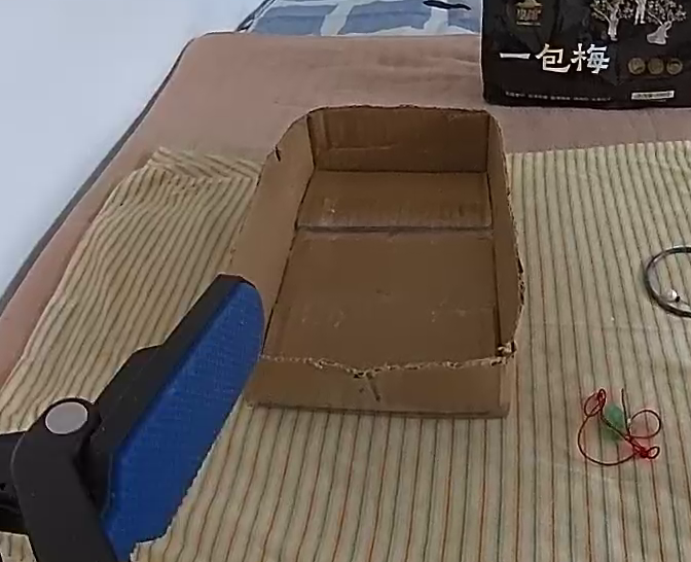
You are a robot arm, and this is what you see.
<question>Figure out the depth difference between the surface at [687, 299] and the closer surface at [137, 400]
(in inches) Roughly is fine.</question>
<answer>12 inches.</answer>
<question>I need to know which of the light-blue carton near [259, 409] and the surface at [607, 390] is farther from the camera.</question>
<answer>Not found.</answer>
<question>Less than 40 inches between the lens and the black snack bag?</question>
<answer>Yes.</answer>
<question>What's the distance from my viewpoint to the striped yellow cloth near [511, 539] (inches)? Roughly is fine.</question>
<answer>12 inches.</answer>
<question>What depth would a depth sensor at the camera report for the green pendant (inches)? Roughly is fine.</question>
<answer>14 inches.</answer>
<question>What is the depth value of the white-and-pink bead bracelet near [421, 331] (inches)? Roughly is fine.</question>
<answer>White-and-pink bead bracelet not found.</answer>
